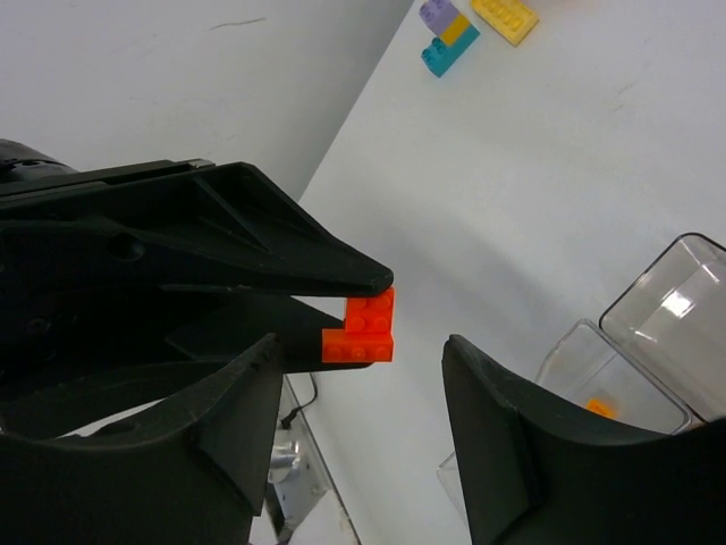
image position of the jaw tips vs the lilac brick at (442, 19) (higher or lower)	lower
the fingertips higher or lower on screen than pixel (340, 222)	lower
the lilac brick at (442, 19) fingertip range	17.2 inches
